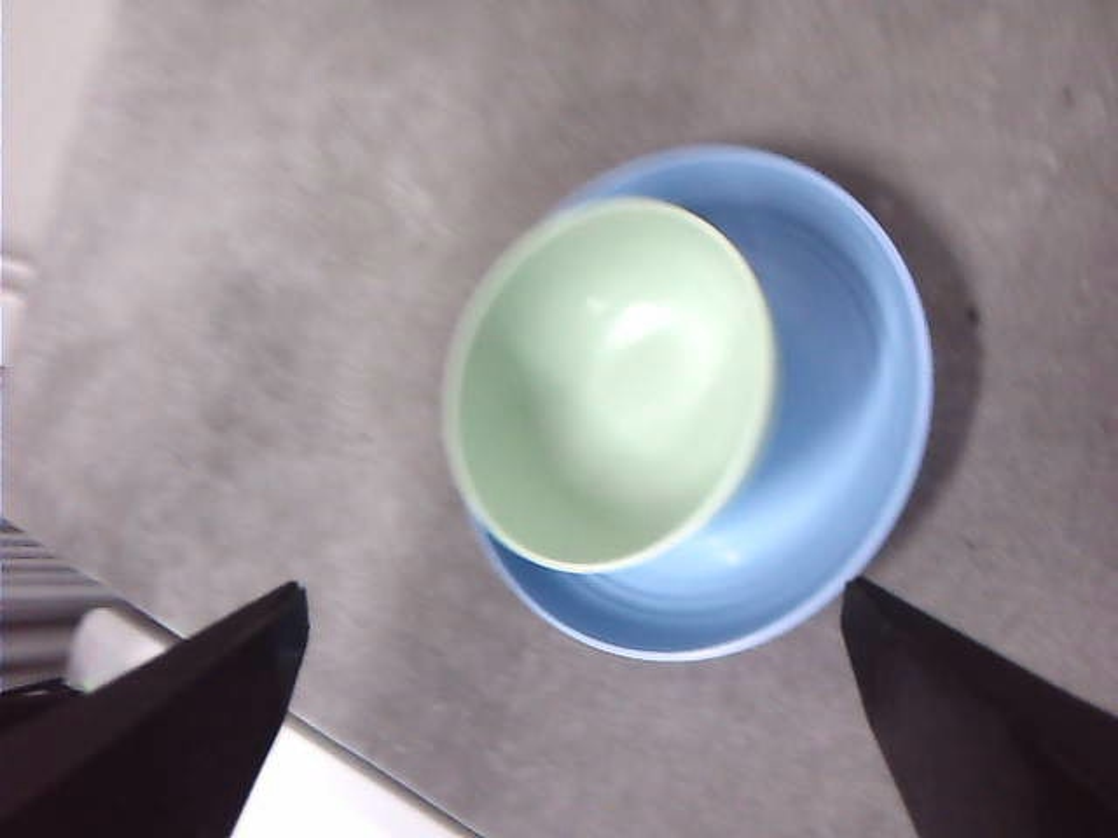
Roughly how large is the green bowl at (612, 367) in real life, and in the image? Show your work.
Physical span ≈ 13.3 cm
Opposite edges: (609, 201), (609, 568)
Apparent span = 568 - 201 = 367 px
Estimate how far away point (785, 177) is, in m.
0.293
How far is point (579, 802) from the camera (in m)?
0.323
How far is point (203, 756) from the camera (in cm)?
9.5
